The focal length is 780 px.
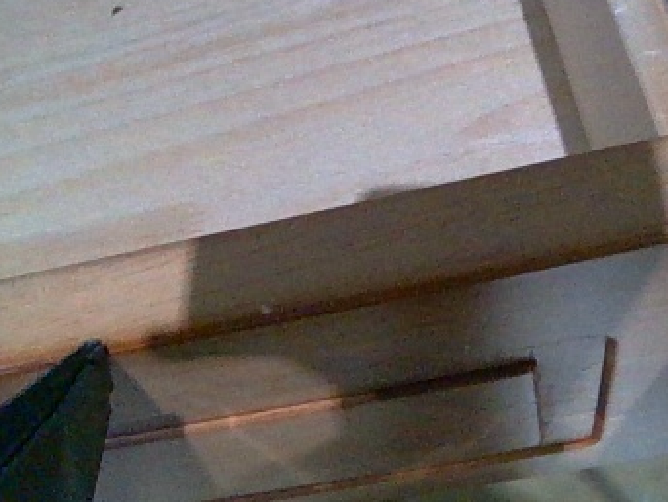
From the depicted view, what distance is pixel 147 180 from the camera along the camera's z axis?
0.818 feet

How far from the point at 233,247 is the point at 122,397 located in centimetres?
2.9

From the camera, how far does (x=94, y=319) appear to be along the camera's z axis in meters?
0.104

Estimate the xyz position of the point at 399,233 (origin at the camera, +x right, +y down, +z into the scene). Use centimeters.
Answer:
(0.8, -0.2, 9.7)

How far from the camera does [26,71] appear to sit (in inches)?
11.25

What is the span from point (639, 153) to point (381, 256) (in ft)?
0.112

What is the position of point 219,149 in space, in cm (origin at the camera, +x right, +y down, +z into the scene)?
(-3.6, -3.3, 24.7)

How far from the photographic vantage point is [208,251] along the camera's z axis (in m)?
0.104

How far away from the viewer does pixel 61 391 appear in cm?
9.1

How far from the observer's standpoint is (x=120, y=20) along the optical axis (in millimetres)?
285

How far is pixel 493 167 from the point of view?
0.218 metres

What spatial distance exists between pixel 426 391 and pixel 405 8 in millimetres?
168

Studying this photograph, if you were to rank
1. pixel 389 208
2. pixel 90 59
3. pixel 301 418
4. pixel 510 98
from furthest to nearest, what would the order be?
pixel 90 59
pixel 510 98
pixel 301 418
pixel 389 208

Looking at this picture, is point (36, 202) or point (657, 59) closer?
point (657, 59)

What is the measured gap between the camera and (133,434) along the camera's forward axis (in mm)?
126

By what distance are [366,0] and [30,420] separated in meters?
0.207

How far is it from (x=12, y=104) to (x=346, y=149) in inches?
5.11

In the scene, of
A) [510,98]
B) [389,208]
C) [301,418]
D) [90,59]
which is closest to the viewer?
[389,208]

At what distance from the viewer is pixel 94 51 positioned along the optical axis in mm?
281

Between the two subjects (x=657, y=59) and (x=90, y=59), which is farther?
(x=90, y=59)

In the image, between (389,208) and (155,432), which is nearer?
(389,208)

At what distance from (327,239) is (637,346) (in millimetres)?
51

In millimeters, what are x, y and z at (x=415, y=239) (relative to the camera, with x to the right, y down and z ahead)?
(10, -2, 96)
